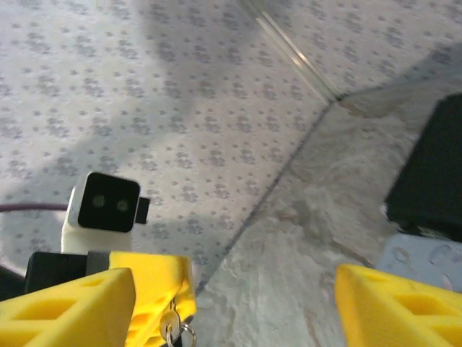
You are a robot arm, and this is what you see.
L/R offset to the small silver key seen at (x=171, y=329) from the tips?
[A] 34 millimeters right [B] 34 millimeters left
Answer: [B]
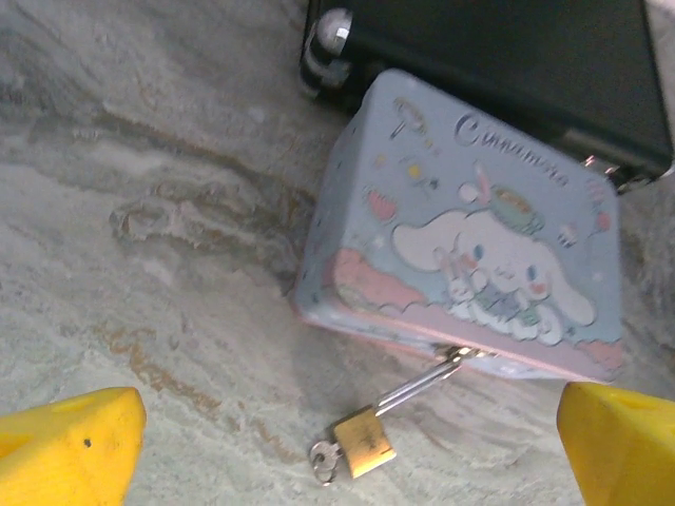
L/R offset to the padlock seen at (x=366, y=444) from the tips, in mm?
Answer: 10 millimeters right
